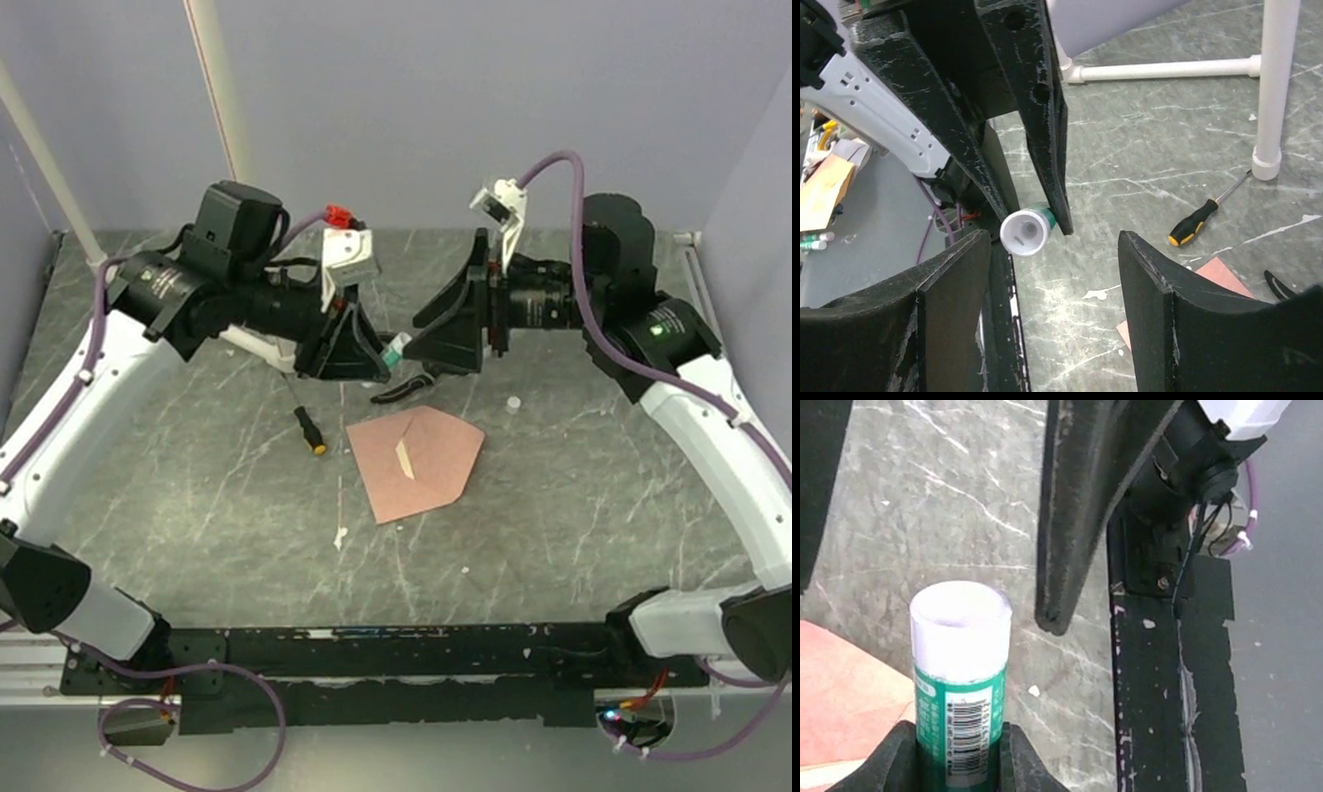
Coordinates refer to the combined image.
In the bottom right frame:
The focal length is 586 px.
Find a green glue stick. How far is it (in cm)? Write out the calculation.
Position in the image: (960, 695)
Edges: (916, 721), (1003, 721)
Apparent size = 1003 - 916 = 87 px
Physical size ≈ 1.8 cm
Depth = focal length · physical size / apparent size = 586 · 1.8 / 87 = 12.1 cm
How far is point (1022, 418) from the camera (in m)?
0.594
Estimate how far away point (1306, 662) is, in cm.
56.5
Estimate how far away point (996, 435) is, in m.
0.581
